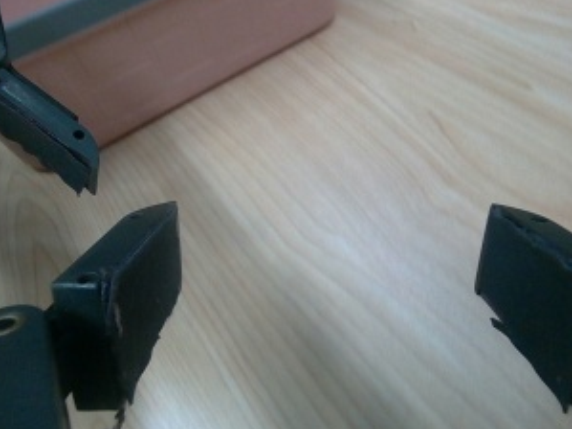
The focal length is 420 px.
### How far away from the viewer does the surface at [444, 253] sit? A rough figure will do. Tell me briefly.
19 centimetres.

### At what distance from the camera does the surface at [297, 265] appear? A rough figure will do. Tell me briefly.
Around 20 centimetres.

### Quick one: depth of the surface at [366, 202]? A rough figure will do. Tell me briefly.
It's roughly 21 centimetres from the lens.

### Tell me the distance from the viewpoint to the surface at [247, 121]. A rough figure will do. Tell me briefly.
Roughly 26 centimetres from the viewpoint.

### Work out how far the surface at [463, 257] is from the camera's viewpoint. A rough figure will do. Tell me briefly.
About 19 centimetres from the camera.

